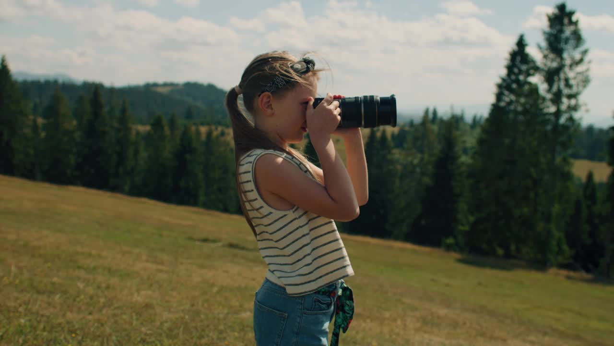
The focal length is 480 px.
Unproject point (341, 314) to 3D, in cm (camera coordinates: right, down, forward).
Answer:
(18, 72, 248)

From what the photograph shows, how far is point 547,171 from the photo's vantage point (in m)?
32.2

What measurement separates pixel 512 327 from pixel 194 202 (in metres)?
58.0

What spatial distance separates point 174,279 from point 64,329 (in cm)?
455

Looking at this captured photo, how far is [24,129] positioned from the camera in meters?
60.4

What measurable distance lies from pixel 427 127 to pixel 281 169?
69.0m

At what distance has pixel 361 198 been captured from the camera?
2730mm

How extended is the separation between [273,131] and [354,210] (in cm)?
56

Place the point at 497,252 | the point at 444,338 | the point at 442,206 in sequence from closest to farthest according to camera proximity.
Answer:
the point at 444,338 → the point at 497,252 → the point at 442,206

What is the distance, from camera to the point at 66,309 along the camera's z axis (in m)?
6.16

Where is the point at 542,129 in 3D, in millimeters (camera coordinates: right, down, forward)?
(15584, -2875, 32031)

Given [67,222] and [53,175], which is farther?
[53,175]

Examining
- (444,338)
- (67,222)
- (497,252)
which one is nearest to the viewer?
(444,338)

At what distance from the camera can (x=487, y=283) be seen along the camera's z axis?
21.3m

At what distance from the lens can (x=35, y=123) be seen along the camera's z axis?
65.8 m

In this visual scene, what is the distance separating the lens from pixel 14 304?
5.91 meters

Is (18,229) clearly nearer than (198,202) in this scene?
Yes

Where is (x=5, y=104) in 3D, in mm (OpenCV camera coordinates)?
(-36762, -8322, 58875)

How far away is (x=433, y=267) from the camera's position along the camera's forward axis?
24.3 metres

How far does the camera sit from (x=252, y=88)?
7.72 feet

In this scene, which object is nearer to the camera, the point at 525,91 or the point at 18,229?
the point at 18,229

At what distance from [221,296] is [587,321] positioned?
488 inches

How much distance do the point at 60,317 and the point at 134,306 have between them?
49.5 inches
